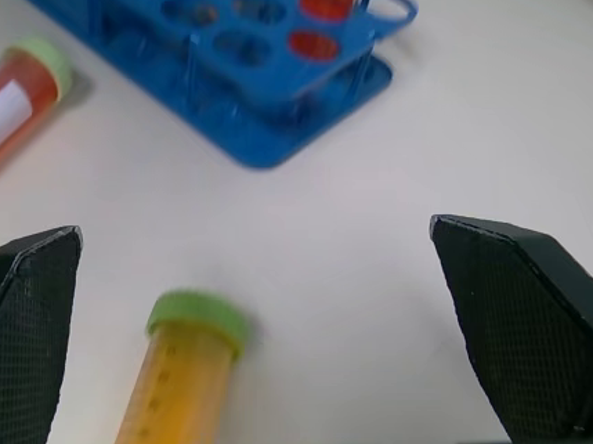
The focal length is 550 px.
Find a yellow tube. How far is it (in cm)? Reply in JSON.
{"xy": [187, 371], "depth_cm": 17.7}
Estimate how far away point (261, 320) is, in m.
0.218
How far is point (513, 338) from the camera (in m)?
0.078
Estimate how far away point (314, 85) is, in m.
0.244
